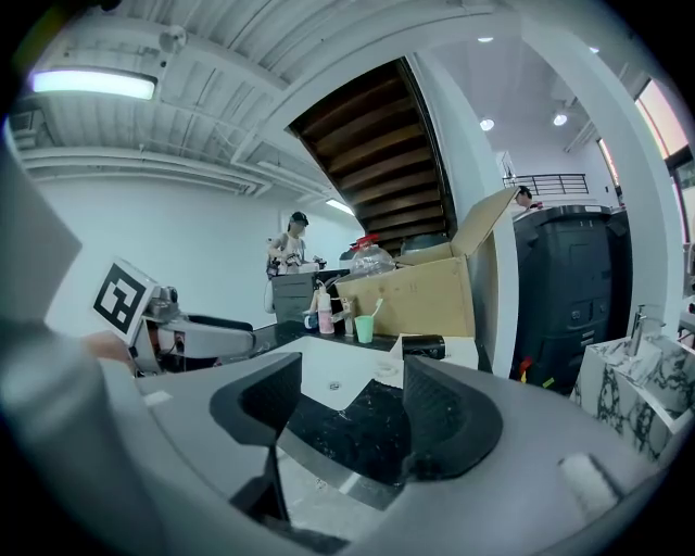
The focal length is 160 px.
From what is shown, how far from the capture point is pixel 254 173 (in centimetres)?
193.9

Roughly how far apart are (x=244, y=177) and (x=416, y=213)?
8.077 ft

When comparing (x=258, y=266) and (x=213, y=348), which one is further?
(x=258, y=266)

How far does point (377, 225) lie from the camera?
2.52 metres

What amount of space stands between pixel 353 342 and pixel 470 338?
0.42m

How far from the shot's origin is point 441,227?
2.18 m

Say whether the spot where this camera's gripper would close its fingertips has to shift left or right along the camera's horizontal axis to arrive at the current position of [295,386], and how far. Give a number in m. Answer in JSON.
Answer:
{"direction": "left", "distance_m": 0.024}

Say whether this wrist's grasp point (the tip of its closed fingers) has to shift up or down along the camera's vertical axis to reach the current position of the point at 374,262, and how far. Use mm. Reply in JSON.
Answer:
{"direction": "up", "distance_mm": 121}

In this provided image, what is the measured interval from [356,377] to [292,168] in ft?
9.11

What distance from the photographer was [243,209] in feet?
7.30

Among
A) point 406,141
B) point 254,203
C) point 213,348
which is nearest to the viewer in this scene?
point 213,348

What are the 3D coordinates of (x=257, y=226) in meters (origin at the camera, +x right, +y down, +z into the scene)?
(-1.523, -0.817, 2.431)

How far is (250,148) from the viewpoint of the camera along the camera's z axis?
146.3cm

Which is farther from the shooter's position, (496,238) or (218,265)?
(218,265)

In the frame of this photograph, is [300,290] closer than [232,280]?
Yes

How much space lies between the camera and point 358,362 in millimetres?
468

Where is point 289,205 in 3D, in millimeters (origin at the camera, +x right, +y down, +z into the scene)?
(-1186, -1368, 2941)

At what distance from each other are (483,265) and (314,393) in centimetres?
98.5

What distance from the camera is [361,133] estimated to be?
1.35 meters

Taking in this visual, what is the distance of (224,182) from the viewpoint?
6.111 feet

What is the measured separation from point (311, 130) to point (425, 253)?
5.629 ft

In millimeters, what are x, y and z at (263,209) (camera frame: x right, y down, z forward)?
(-1495, -1151, 2509)

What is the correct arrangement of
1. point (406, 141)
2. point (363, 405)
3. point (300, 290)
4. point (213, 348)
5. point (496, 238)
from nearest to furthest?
point (213, 348), point (363, 405), point (496, 238), point (300, 290), point (406, 141)

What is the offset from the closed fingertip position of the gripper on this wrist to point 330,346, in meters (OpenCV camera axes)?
(-0.069, 0.225, 0.499)

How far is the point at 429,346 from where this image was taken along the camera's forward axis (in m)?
0.38

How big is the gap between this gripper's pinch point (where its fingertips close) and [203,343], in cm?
14.4

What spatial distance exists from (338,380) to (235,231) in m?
2.61
